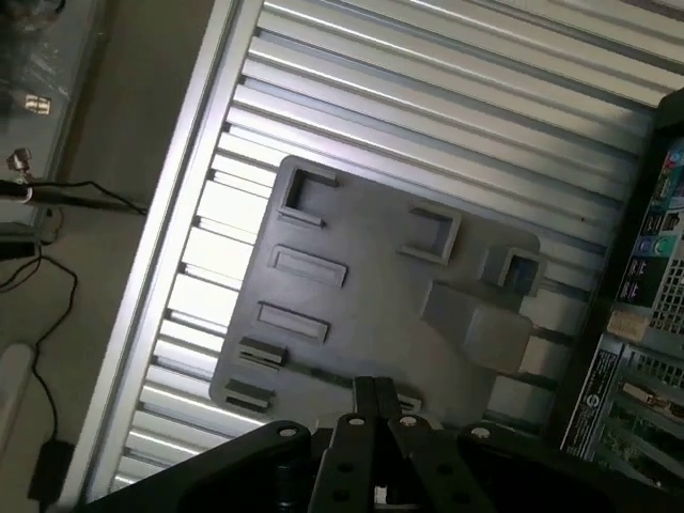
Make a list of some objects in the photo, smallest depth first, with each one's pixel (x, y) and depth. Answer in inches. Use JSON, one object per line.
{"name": "gray plastic tray", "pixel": [347, 276], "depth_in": 13.1}
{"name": "black power adapter", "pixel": [55, 456], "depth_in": 47.8}

